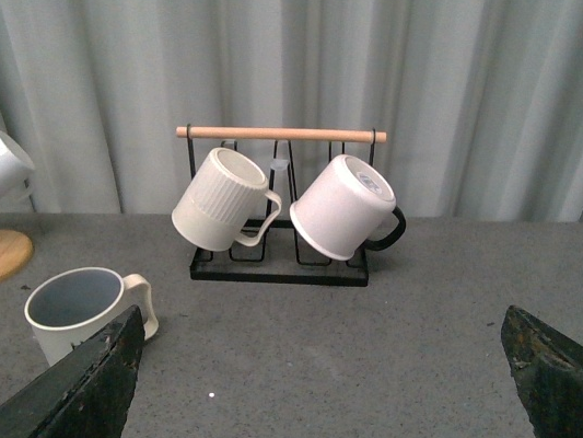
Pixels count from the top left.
> What depth would a depth sensor at the camera report for the surface at (141,296)?
1) 258 mm 2) 423 mm
2
> In this image, which is closer: the surface at (342,105) or the surface at (538,292)?
1) the surface at (342,105) 2) the surface at (538,292)
2
> Report the point-to-point distance between the surface at (465,131) and the surface at (342,105).
1) 86 mm 2) 410 mm 3) 898 mm 4) 187 mm
4
> Now find how far the surface at (141,296) is from the surface at (538,292).
1) 469 mm 2) 125 mm 3) 194 mm 4) 302 mm
1
> Distance of the surface at (299,173) from the lens?
1) 602 mm 2) 323 mm
1
> Please report the distance between the lens and the surface at (405,418).
1) 390 mm 2) 191 mm
1
